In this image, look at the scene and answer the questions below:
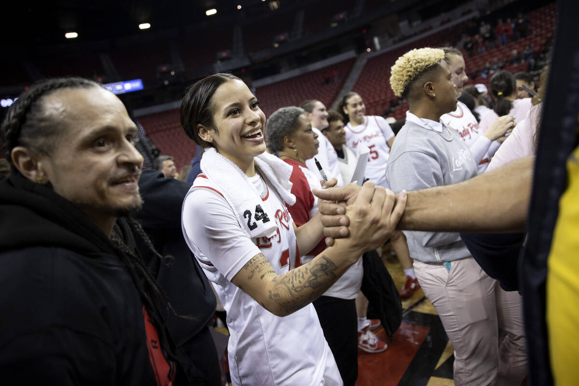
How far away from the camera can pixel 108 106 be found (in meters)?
0.90

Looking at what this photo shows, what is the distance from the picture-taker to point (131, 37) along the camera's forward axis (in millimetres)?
21062

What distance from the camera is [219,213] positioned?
1186 millimetres

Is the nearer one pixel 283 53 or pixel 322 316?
pixel 322 316

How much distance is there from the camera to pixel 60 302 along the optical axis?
2.17ft

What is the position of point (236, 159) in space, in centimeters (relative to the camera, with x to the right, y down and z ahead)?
(-23, -14, 150)

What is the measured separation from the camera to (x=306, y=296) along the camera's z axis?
1075 mm

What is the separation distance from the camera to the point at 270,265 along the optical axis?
1208 millimetres

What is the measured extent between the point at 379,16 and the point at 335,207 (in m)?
21.0

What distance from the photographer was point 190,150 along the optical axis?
61.0 ft

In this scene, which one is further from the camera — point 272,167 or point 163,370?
point 272,167

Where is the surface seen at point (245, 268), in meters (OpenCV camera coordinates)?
(-0.14, 0.25, 1.14)

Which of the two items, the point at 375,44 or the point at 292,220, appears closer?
the point at 292,220

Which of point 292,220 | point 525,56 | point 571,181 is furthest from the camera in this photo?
point 525,56

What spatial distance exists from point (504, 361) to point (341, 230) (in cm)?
149

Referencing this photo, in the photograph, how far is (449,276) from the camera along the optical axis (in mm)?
1782

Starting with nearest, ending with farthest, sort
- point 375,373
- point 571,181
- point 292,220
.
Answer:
point 571,181 < point 292,220 < point 375,373

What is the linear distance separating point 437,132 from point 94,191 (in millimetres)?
1670

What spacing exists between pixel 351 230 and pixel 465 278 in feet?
3.30

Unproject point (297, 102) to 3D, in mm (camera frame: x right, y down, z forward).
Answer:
(478, -5125, 19594)

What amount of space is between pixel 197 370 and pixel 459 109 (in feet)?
8.82

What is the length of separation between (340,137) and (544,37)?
13987 millimetres

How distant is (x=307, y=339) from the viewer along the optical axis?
1319 millimetres
